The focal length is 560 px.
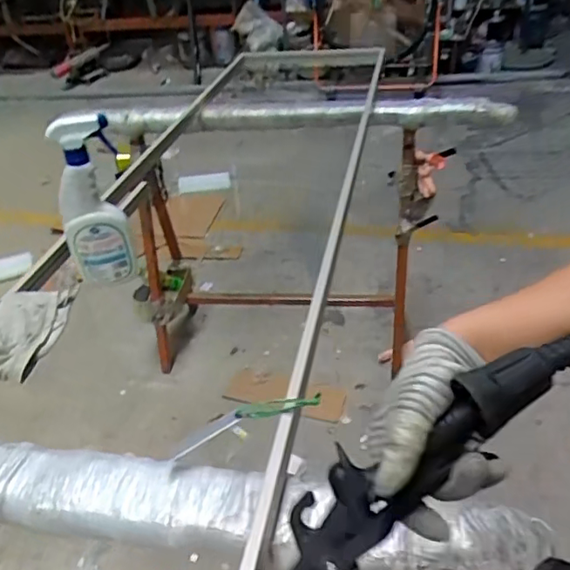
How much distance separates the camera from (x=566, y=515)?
1492mm

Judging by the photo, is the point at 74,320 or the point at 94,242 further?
the point at 74,320

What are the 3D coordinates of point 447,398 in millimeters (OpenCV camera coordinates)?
(110, 77, 377)

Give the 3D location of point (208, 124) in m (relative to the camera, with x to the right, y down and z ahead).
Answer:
(-0.213, -0.448, 1.556)

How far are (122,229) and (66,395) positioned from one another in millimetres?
1211

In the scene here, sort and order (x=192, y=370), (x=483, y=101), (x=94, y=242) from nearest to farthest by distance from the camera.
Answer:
1. (x=94, y=242)
2. (x=483, y=101)
3. (x=192, y=370)

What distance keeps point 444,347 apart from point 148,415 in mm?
1622

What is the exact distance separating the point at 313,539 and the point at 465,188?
2.624 meters

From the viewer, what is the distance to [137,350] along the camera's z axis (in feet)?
6.104

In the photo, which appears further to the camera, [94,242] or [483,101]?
[483,101]

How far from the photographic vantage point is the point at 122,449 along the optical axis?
76.18 inches

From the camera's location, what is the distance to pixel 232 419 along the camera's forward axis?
64.8cm

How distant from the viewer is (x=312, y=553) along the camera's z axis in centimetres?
36.6

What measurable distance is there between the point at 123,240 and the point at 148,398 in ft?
3.727

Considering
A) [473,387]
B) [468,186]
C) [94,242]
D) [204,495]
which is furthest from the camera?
[468,186]

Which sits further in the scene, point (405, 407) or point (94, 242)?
point (94, 242)

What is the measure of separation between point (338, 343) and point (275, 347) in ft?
0.746

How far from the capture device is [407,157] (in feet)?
5.121

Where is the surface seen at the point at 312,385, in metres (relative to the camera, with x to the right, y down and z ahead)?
(0.090, 0.331, 1.836)

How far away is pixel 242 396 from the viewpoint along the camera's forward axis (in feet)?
5.986

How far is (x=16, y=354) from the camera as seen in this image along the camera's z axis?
0.725m

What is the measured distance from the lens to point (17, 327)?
77.4 centimetres

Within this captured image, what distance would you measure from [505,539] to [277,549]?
221 mm
